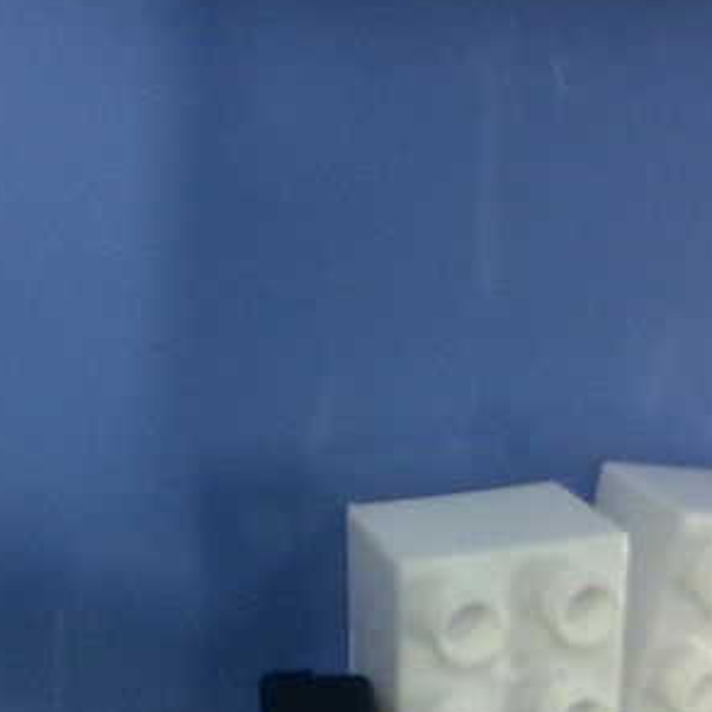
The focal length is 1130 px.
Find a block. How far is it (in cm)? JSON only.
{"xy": [487, 594], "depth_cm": 14.4}
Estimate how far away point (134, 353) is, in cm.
14.6
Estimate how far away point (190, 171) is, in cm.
14.2
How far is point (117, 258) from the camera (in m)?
0.142
